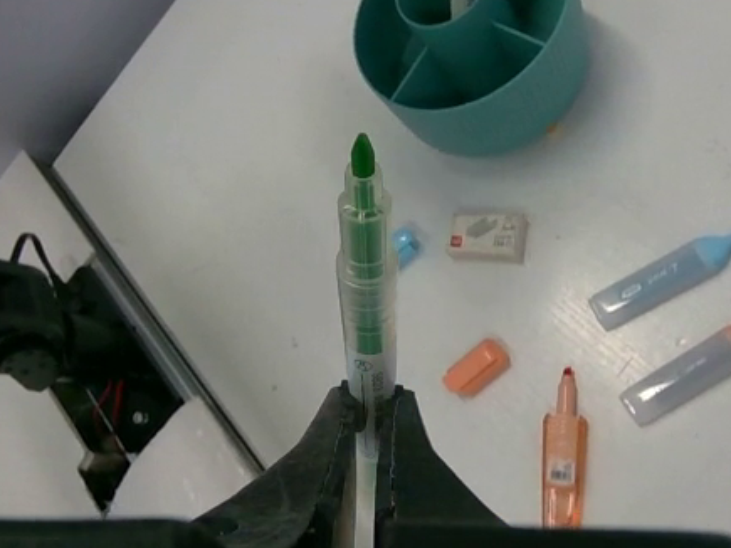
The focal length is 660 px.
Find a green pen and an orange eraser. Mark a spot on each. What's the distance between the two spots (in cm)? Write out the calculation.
Green pen: at (368, 256), depth ≈ 11.0 cm
Orange eraser: at (483, 365), depth ≈ 45.0 cm
Offset in the image plane ≈ 7.5 cm
Depth offset = 45.0 - 11.0 = 34.0 cm
Distance = √(offset in the image plane² + depth offset²) = √(7.5² + 34.0²) = 34.8 cm
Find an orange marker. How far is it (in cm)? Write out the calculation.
Position in the image: (562, 426)
Edge pixels: (543, 447), (585, 447)
Size in the image = 585 - 543 = 42 px
True size ≈ 2.6 cm
Distance = focal length × true size / size in the image = 660 × 2.6 / 42 = 40.9 cm
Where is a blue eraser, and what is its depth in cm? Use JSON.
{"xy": [405, 241], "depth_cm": 49.8}
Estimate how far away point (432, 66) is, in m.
0.43
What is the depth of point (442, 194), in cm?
50.6
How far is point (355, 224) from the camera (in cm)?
10.5
